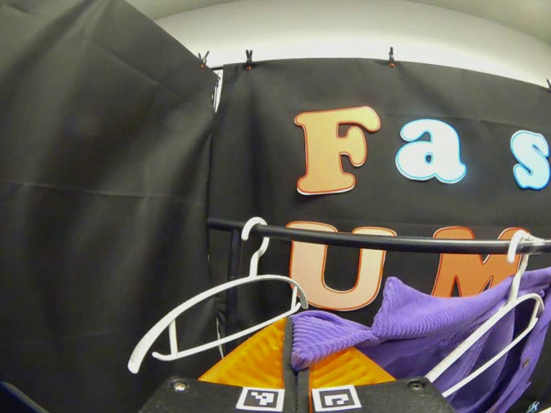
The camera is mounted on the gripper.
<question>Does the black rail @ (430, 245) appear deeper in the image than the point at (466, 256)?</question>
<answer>no</answer>
